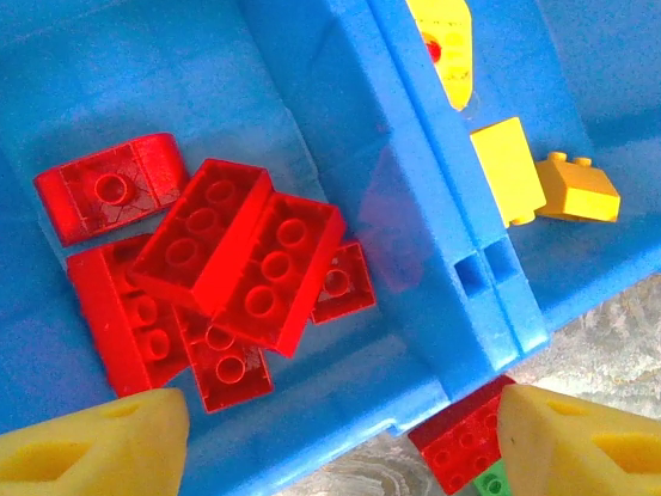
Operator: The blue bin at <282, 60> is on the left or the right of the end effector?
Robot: Left.
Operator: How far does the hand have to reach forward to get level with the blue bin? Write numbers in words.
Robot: Fourteen centimetres.
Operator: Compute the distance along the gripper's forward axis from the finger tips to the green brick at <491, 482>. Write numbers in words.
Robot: Ten centimetres.
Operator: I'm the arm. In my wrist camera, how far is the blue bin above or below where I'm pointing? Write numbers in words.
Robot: Up: five centimetres.
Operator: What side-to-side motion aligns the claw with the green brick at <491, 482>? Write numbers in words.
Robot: Right: eight centimetres.
